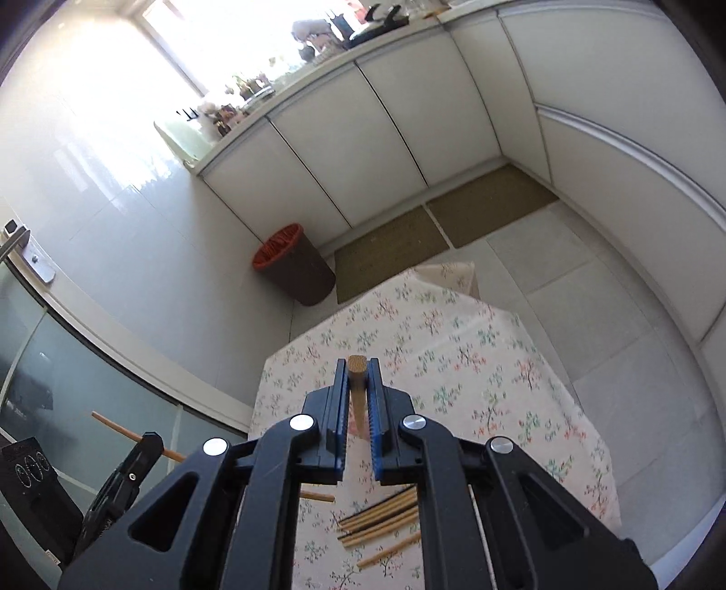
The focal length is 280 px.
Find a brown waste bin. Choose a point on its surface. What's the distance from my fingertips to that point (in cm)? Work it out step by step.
Where the fingertips would meet: pixel (360, 376), depth ≈ 12.9 cm
Brown waste bin: pixel (286, 259), depth ≈ 103.4 cm
Forward = object depth − fingertip depth = 103.4 − 12.9 = 90.5 cm
Right of the fingertips ≈ -27.6 cm
Down from the fingertips ≈ -19.0 cm
Distance = √(forward² + right² + down²) = √(90.5² + (-27.6)² + (-19.0)²) = 96.5 cm
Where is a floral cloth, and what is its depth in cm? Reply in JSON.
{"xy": [467, 361], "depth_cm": 43.5}
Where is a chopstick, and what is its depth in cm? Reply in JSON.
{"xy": [414, 537], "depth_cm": 28.9}
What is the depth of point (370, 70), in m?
0.782
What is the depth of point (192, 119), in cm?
104.9
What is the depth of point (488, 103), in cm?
84.4
